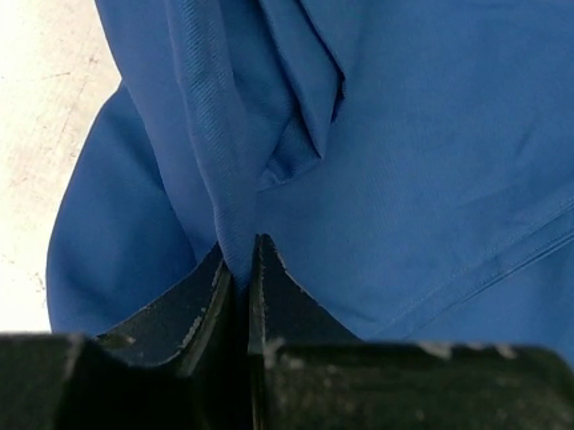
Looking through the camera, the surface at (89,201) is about 243 mm away.
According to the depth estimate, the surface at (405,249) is 263 mm from the camera.
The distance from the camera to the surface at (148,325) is 82 mm.
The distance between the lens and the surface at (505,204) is 267 mm.
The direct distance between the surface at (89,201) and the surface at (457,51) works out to 199 mm.
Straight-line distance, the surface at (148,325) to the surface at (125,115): 195 mm.
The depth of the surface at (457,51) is 270 mm.
